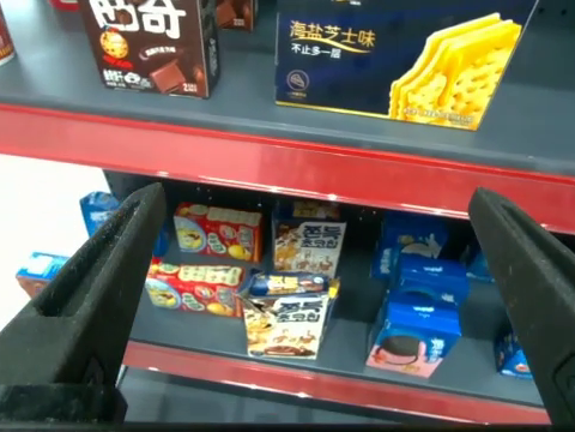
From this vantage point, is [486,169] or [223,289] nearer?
[486,169]

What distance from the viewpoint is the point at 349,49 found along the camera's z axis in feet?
0.888

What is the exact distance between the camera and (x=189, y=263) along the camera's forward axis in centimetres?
66.3

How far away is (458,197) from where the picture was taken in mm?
284

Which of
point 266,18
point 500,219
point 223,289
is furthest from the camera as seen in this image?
point 223,289

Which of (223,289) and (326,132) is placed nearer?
(326,132)

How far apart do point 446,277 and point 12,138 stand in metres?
0.512

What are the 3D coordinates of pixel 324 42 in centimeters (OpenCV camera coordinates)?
(2.4, -11.9, 27.0)

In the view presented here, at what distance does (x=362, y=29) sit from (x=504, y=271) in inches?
8.19

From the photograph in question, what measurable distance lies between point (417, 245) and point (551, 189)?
1.111ft

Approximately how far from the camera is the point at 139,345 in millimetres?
565

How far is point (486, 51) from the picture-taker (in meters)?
0.259

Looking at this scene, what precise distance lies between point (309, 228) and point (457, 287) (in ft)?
0.714

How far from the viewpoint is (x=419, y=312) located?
0.492m

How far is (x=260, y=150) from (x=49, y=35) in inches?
10.64

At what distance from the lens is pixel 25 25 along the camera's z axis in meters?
0.396

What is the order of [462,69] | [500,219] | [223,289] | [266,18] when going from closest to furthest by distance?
[500,219] < [462,69] < [266,18] < [223,289]

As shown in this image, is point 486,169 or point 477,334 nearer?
point 486,169

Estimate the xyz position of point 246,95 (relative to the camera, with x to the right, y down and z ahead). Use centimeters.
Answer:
(-3.5, -9.8, 31.9)

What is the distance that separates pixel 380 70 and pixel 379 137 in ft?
0.153

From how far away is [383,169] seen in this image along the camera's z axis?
281 mm

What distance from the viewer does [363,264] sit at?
2.260ft

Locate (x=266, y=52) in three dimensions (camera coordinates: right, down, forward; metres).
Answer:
(-0.021, -0.156, 0.376)
